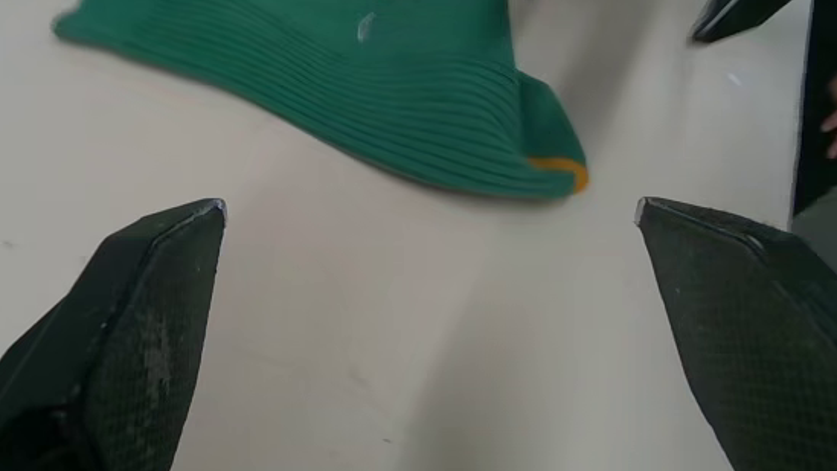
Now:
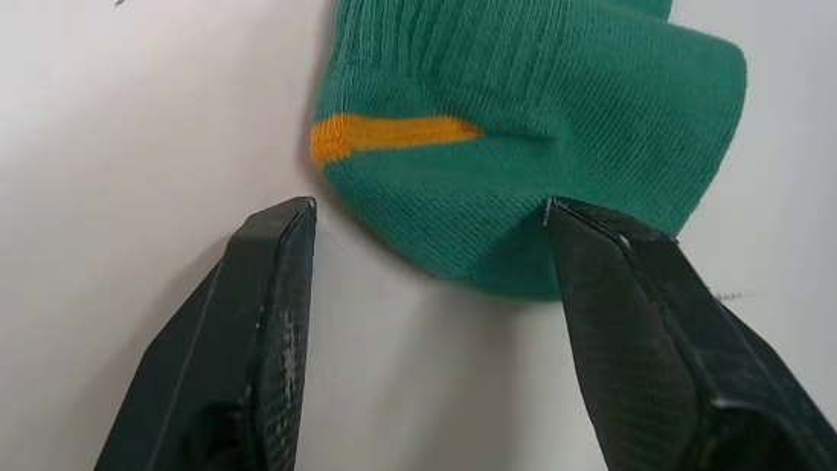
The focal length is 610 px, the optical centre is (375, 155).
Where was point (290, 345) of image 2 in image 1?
on the gripper
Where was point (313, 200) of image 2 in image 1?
on the gripper
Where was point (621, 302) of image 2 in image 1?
on the gripper
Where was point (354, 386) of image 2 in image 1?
out of view
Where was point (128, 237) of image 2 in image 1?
out of view
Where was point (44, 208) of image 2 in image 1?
out of view
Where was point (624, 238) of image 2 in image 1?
on the gripper
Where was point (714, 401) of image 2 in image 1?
on the gripper
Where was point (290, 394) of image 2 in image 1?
on the gripper
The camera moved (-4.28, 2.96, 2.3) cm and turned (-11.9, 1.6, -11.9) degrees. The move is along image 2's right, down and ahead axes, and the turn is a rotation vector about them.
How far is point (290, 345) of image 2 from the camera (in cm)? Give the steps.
In image 1: it moves with the camera, so can't triangulate
Estimated depth ≈ 7.6 cm
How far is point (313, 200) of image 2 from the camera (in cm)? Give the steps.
In image 1: it moves with the camera, so can't triangulate
Estimated depth ≈ 9.6 cm
